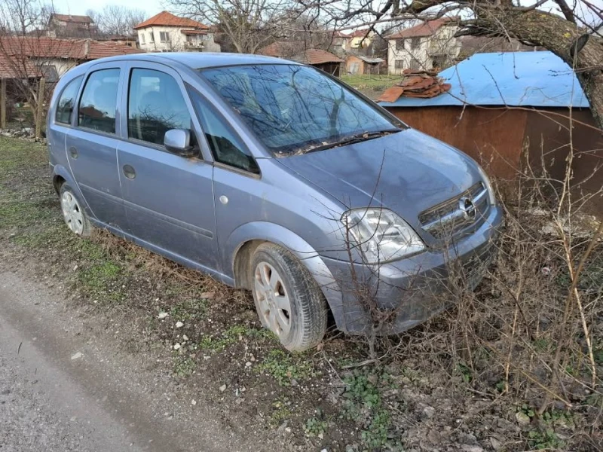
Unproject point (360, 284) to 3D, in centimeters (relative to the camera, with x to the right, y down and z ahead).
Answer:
(32, 31, 237)

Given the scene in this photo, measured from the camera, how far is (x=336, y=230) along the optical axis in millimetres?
2352

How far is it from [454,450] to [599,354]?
1129mm

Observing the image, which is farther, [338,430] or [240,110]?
[240,110]

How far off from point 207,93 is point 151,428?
6.78 ft

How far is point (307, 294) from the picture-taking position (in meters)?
2.57

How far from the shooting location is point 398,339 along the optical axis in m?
2.84

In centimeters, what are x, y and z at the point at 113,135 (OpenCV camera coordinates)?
(-156, -75, 365)

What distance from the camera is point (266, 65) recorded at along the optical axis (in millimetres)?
3537

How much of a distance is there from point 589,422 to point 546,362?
31cm

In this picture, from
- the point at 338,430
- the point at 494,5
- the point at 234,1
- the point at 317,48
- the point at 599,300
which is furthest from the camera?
the point at 234,1

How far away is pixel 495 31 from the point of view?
3.60 metres

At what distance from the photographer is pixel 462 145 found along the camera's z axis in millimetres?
5125

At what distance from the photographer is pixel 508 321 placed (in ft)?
7.63

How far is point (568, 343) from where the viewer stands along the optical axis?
2.09 metres

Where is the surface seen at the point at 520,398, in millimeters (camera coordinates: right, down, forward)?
(1114, 880, 2240)

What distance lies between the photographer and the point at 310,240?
2457 mm

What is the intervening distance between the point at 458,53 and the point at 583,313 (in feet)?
12.6

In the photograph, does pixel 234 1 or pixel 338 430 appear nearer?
pixel 338 430

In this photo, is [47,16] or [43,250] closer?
[43,250]

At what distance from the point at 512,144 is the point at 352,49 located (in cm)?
226

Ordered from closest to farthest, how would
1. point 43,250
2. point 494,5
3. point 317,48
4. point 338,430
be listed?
point 338,430
point 494,5
point 43,250
point 317,48

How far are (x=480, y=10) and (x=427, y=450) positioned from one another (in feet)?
10.6
